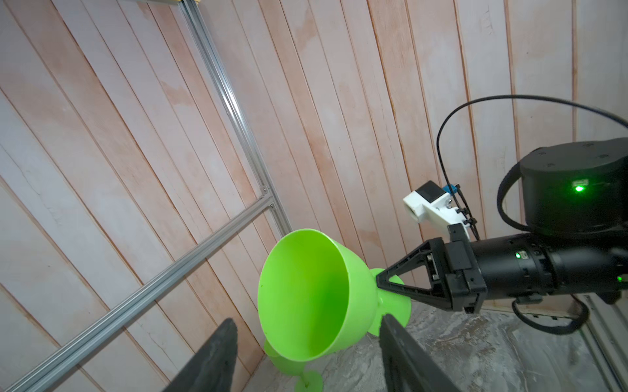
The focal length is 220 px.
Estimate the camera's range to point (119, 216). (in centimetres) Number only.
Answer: 47.3
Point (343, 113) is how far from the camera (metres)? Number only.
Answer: 0.577
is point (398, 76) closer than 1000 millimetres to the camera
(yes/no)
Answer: yes
